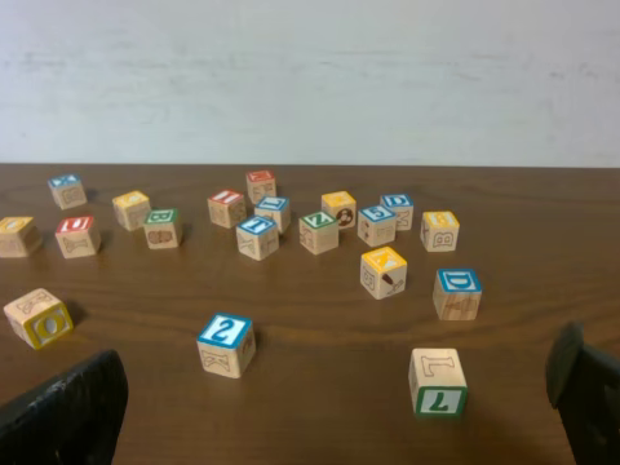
The yellow-faced cube at (35, 311) lies ahead of the gripper tips, along the gripper axis, by 18.4 centimetres.
